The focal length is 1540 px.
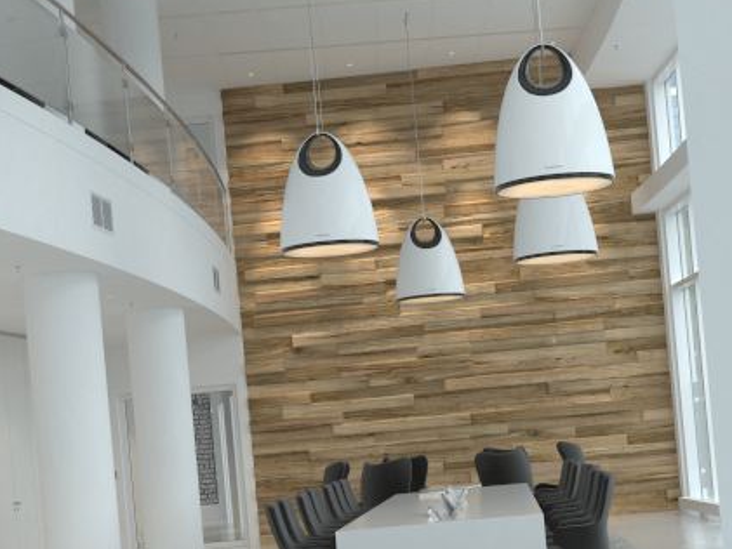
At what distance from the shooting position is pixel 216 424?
22.8 m

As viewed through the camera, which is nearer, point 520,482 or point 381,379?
point 520,482

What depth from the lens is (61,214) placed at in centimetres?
1251

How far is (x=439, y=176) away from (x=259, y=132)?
2.71m

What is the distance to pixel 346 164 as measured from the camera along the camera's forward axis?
13.7 m

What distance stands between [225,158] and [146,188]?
7.67m

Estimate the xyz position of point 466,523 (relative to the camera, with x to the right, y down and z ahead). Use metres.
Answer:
(0.72, 1.78, 10.91)

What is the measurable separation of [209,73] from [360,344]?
4.37m

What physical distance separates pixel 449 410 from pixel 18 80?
37.5ft

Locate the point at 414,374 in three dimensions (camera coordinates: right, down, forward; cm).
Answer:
(71, 145, 2233)

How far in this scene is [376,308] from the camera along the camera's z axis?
2248 cm

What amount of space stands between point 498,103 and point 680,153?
14.9 ft

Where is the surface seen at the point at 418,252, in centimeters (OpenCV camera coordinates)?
(66, -26, 1928)

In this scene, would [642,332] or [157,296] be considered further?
[642,332]

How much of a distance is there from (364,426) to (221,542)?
2.73 meters

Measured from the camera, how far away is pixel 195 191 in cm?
1863

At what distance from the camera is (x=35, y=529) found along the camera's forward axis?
63.3 feet

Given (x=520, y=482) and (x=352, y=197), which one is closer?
(x=352, y=197)

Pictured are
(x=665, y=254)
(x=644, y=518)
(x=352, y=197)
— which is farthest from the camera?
(x=665, y=254)

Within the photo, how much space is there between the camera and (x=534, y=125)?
10972 mm

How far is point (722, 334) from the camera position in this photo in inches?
108

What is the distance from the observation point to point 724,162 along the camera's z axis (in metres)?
2.73

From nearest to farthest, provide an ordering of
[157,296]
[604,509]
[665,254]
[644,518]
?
[604,509]
[157,296]
[644,518]
[665,254]
